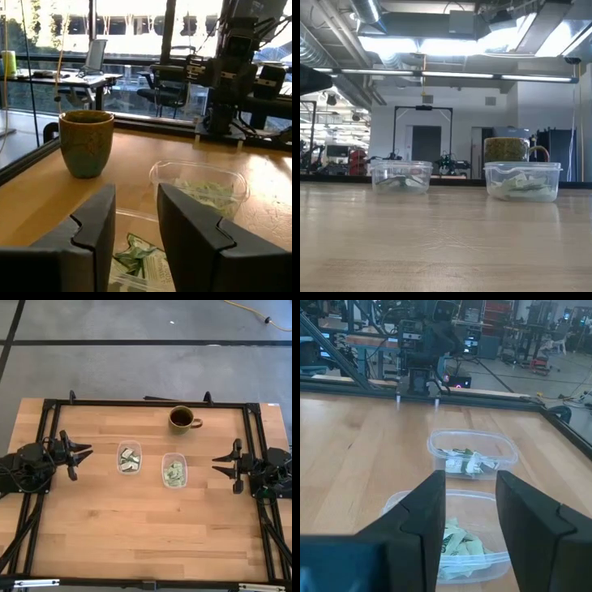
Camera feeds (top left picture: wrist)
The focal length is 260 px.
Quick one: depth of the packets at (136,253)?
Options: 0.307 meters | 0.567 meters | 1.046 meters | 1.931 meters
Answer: 0.307 meters
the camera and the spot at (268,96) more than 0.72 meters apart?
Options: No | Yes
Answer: No
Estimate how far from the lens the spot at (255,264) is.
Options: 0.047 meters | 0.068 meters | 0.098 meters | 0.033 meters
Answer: 0.047 meters
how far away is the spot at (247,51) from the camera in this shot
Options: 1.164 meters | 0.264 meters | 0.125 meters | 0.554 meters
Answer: 0.554 meters
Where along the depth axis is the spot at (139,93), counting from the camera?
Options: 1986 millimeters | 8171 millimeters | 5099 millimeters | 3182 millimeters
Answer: 3182 millimeters
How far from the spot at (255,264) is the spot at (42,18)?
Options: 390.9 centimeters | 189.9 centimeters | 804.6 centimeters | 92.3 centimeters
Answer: 390.9 centimeters
